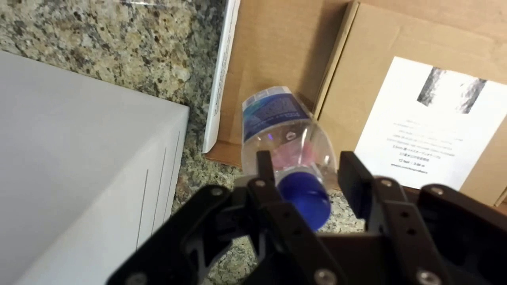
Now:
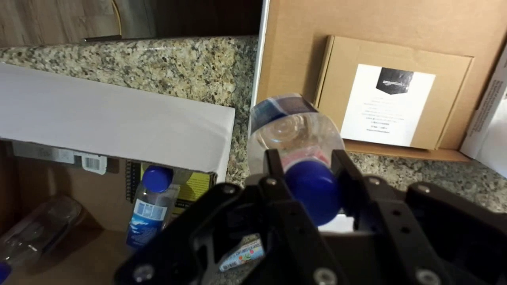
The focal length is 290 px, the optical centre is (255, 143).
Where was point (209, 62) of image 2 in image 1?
[150, 29]
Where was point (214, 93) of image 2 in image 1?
[158, 80]
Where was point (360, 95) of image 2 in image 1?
[390, 109]
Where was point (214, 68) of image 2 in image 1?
[157, 39]
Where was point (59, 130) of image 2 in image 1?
out of view
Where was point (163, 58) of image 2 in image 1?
[75, 14]
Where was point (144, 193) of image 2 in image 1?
hidden
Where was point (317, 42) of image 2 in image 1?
[328, 14]
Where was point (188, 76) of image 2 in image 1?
[116, 48]
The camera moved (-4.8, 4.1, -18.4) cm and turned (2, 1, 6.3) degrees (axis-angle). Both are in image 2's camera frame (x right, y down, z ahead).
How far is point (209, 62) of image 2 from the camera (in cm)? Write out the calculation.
Match in image 1: (150, 29)
Lens distortion: small
Corrected for the turn = (150, 29) rotated by (-2, -1, -6.3) degrees = (134, 52)
Shift in x = 134 - 209 = -75 px
Pixels from centre = 134 - 255 = -121 px
Depth = (focal length * move right - pixels from centre * move ahead) / shift = (290 * (-4.8) - (-121) * (-18.4)) / (-75) = (-1392 - 2226.4) / (-75) = -3618.4 / (-75) = 48.2 cm
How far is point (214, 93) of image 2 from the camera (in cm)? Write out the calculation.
Match in image 1: (158, 80)
Lens distortion: small
Corrected for the turn = (158, 80) rotated by (-2, -1, -6.3) degrees = (147, 101)
Shift in x = 147 - 214 = -67 px
Pixels from centre = 147 - 255 = -108 px
Depth = (focal length * move right - pixels from centre * move ahead) / shift = (290 * (-4.8) - (-108) * (-18.4)) / (-67) = (-1392 - 1987.2) / (-67) = -3379.2 / (-67) = 50.4 cm
